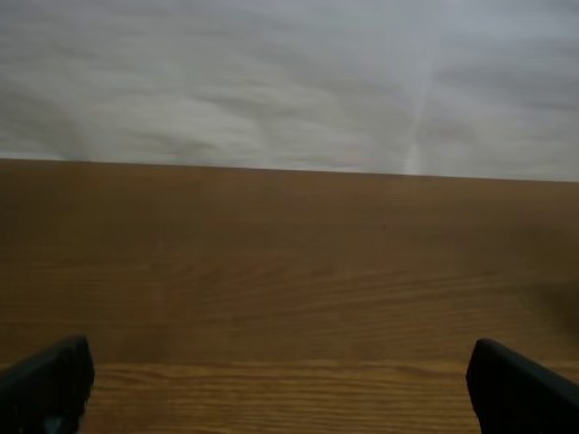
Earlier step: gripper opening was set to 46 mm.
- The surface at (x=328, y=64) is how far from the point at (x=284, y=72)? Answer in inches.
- 2.6 inches
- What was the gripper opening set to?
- The gripper opening was set to 46 mm.
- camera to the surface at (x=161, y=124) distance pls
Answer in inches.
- 23.8 inches
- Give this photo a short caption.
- Gripper view of a bare wooden surface
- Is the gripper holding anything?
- No, nothing is held.
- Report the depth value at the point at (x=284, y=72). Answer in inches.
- 22.8 inches
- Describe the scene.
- A brown wood-grain surface fills most of the view, with a pale, slightly wrinkled whitish area across the top. Two dark gripper fingers show at the lower left and lower right corners. No objects are plainly visible between them.
